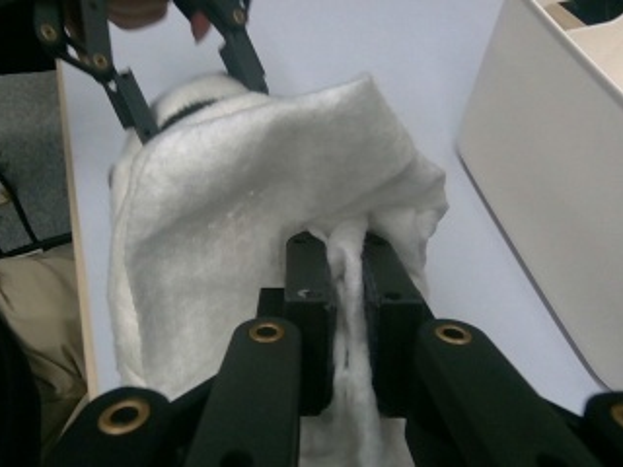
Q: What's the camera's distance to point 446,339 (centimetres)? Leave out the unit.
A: 6.8
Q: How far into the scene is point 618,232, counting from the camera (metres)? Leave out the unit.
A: 0.223
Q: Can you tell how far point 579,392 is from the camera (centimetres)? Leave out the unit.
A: 26.8
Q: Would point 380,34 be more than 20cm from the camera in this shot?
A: Yes
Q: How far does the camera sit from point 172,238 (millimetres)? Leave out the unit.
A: 94
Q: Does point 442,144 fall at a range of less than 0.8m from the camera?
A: Yes
